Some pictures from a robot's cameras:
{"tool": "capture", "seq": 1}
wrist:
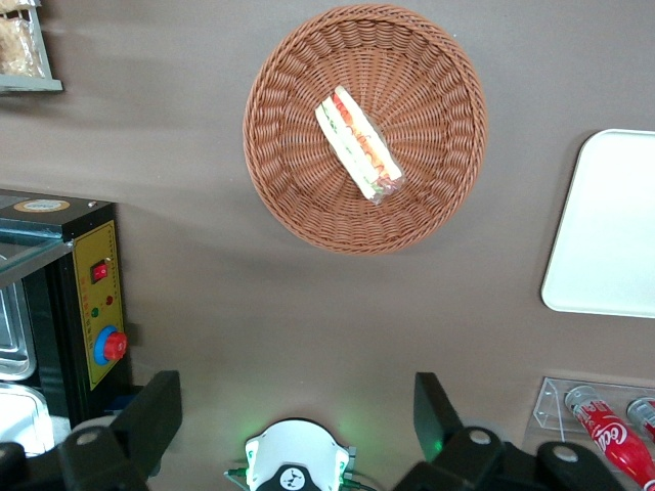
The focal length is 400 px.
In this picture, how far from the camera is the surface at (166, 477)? 30.3 in.
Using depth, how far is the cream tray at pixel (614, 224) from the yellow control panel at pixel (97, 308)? 28.8 in.
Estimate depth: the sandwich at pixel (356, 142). 17.6 in.
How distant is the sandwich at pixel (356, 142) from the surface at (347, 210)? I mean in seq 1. 5.0 in.
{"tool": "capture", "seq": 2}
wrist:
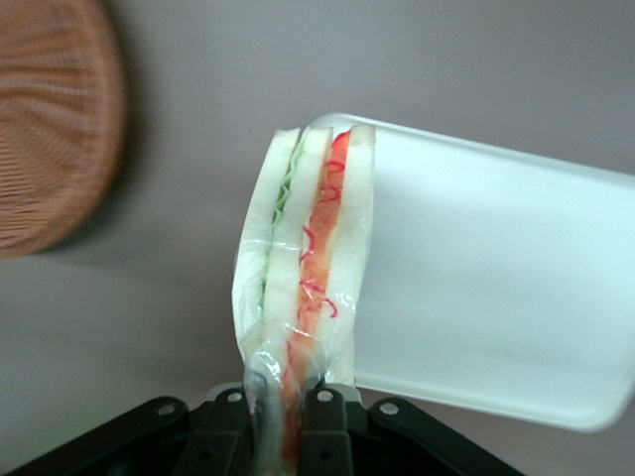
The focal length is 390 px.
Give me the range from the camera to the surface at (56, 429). 17.9 in.
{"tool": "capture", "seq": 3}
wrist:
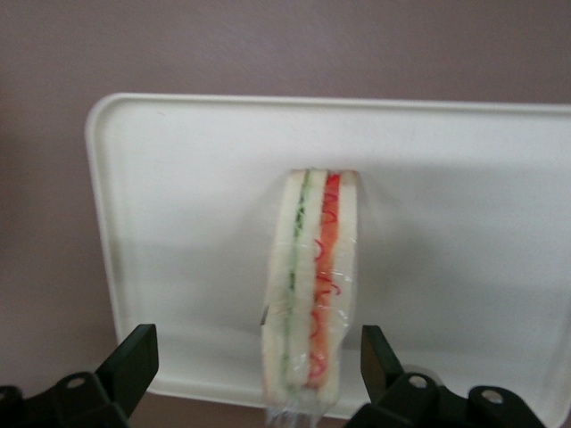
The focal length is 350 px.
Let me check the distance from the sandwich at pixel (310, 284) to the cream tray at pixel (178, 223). 5.7 in.
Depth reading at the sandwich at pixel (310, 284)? 6.8 in.
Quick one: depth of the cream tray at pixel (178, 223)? 10.8 in.
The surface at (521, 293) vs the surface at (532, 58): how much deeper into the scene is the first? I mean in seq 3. 1.9 in.
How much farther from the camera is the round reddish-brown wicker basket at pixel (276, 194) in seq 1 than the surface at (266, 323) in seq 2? 15.3 in.
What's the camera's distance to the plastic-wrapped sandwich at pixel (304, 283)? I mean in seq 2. 5.4 in.
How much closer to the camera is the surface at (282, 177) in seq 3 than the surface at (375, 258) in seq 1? 13.4 in.
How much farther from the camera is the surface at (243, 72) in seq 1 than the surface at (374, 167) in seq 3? 10.5 in.
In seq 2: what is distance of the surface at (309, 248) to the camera 5.6 in.
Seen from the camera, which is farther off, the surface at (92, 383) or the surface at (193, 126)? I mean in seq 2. The surface at (92, 383).
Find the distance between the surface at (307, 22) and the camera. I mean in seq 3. 8.6 in.
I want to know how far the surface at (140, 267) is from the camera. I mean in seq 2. 15.0 in.
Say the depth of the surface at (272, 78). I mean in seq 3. 9.1 in.
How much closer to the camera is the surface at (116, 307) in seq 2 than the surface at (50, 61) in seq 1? 4.5 in.
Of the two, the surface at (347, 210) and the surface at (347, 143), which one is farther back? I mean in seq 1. The surface at (347, 210).
